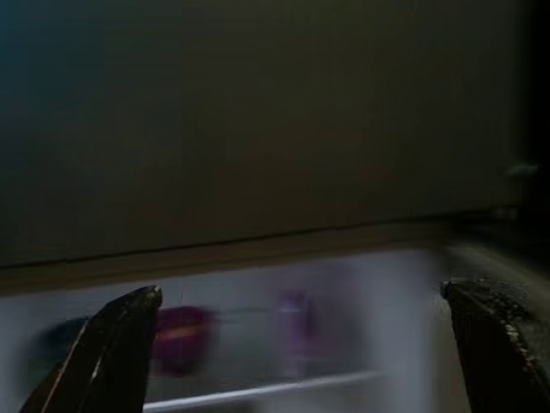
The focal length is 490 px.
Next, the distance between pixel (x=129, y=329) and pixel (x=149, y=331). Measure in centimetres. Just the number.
1.3
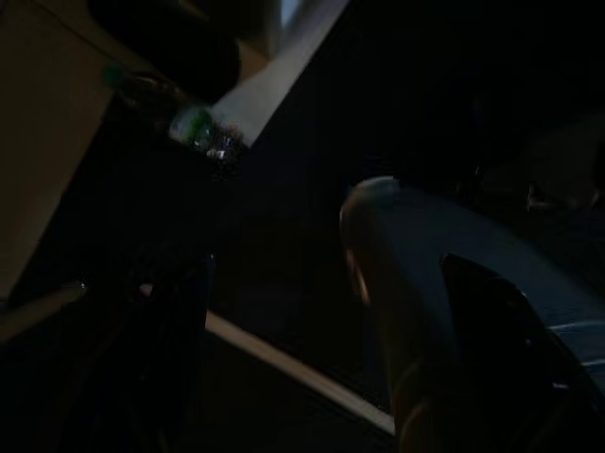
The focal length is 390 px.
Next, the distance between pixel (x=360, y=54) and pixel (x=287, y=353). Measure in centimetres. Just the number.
48.5
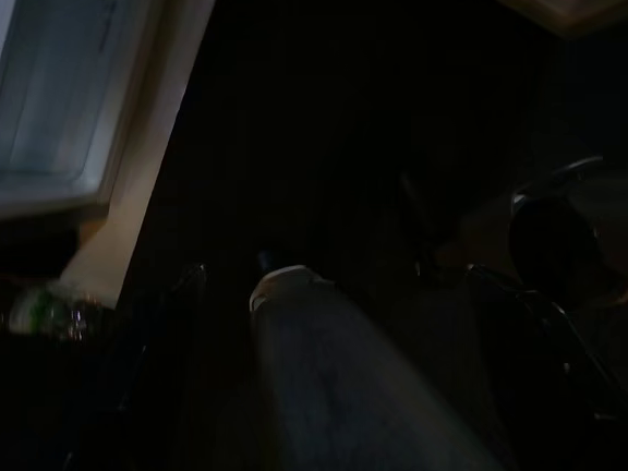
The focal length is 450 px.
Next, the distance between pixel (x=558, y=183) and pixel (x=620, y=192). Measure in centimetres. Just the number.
4.5
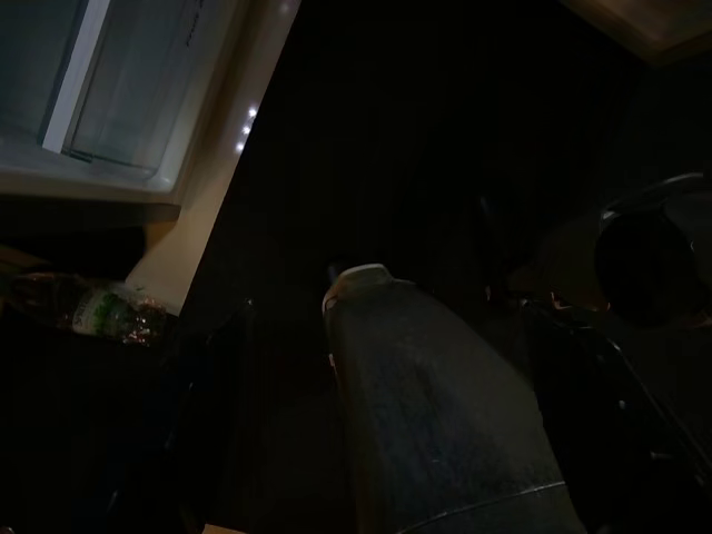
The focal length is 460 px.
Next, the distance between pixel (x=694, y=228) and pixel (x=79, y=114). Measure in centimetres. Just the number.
41.1
